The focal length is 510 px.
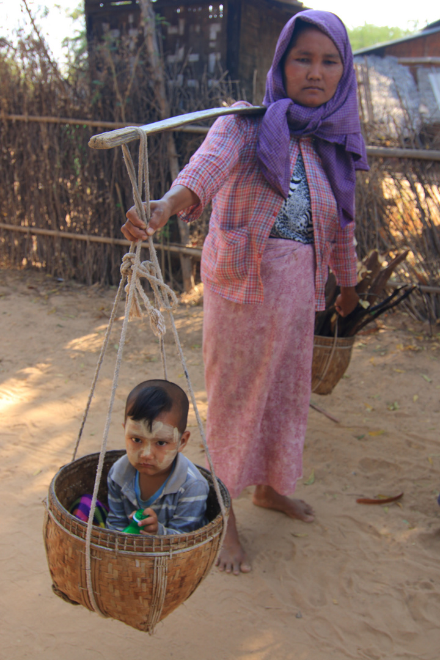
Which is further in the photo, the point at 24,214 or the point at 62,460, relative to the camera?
the point at 24,214

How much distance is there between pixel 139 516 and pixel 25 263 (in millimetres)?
5557

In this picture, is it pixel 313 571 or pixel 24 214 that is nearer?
pixel 313 571

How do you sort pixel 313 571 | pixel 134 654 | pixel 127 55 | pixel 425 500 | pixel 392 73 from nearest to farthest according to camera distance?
1. pixel 134 654
2. pixel 313 571
3. pixel 425 500
4. pixel 127 55
5. pixel 392 73

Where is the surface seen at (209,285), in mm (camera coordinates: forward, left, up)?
(2135, 45, 185)

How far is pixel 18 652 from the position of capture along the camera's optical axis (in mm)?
1796

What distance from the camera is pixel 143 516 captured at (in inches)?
64.6

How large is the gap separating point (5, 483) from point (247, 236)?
191 cm

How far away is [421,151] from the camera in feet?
15.2

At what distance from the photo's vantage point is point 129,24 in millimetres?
6090

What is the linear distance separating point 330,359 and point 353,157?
115cm

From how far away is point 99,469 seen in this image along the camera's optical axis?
1.30 meters

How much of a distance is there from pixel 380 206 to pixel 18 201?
13.9ft

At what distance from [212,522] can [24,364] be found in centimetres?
323

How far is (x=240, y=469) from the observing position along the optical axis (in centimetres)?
225

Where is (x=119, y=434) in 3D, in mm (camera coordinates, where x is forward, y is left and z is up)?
(3354, 660, -688)

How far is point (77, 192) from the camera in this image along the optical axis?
5930mm

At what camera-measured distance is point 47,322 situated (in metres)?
5.08

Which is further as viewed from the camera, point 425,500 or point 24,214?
point 24,214

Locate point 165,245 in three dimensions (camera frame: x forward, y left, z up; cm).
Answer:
(567, 61, 93)

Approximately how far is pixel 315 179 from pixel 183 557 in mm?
1453

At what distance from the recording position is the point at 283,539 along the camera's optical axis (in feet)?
8.23

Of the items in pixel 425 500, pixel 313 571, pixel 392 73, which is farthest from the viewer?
pixel 392 73
